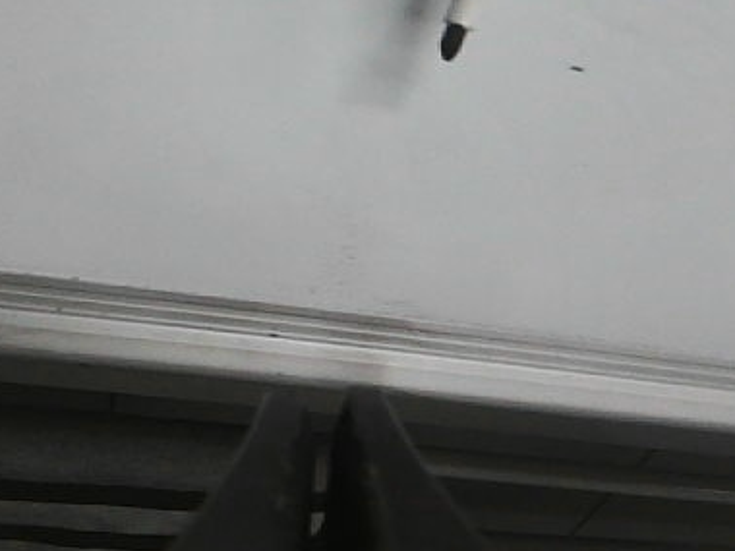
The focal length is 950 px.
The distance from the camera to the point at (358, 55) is 214 millimetres.
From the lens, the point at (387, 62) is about 216 millimetres away.
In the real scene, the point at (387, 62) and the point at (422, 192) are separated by 34 millimetres, point to point.
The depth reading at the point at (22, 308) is 224 millimetres.
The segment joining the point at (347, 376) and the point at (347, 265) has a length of 28 millimetres.
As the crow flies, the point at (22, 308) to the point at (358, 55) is 99 millimetres.
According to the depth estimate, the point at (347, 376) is 243 millimetres from the camera.
